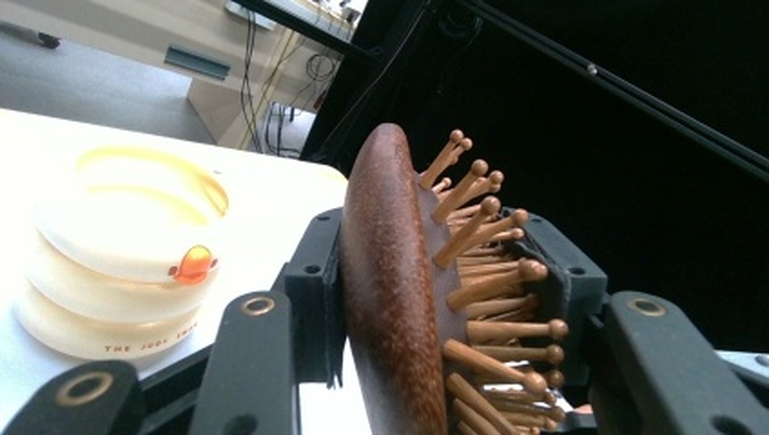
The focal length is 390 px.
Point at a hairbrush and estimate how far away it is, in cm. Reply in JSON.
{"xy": [390, 280], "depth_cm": 7.1}
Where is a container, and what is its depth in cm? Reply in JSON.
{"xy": [126, 245], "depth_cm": 18.2}
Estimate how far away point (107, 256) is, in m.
0.181
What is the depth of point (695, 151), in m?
0.955
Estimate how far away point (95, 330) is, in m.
0.204
